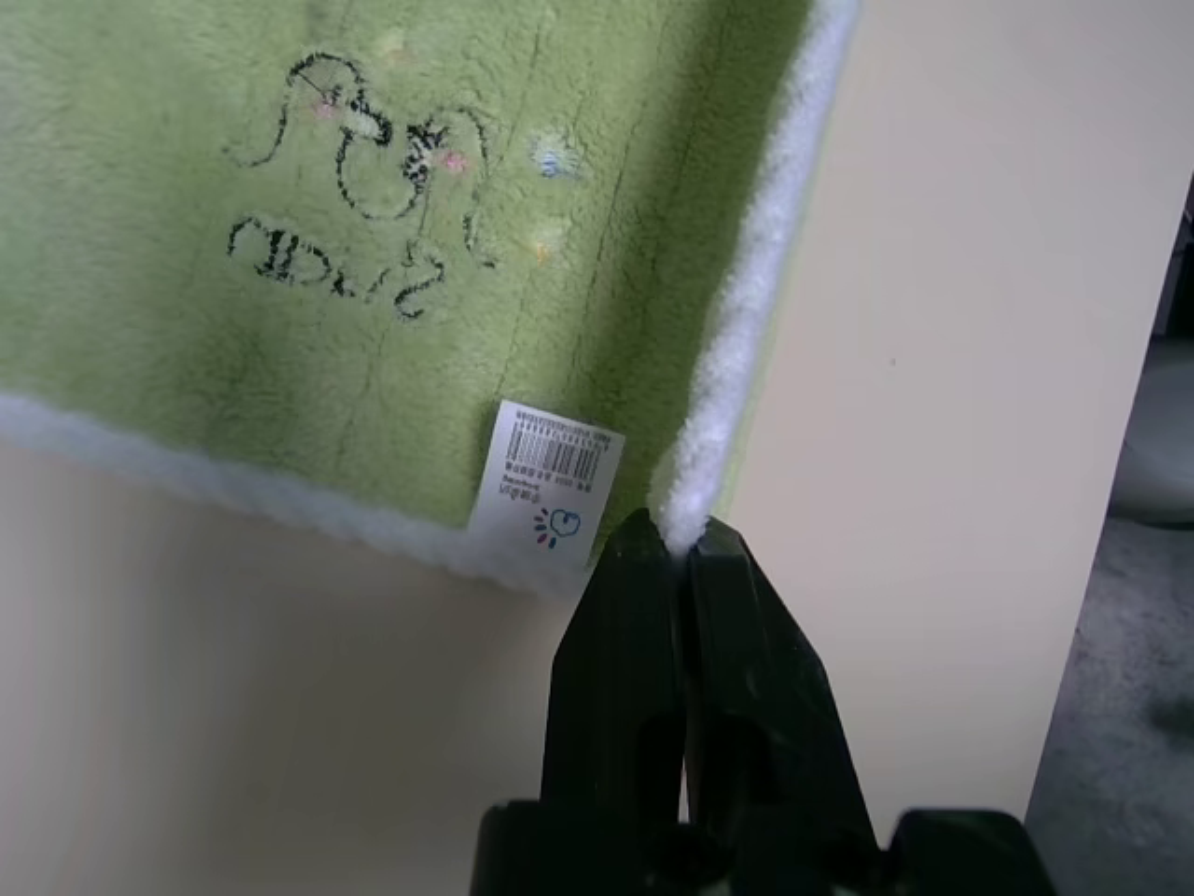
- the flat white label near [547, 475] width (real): 0.02 metres
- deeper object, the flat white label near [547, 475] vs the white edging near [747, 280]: the flat white label
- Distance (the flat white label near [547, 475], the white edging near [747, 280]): 0.05 metres
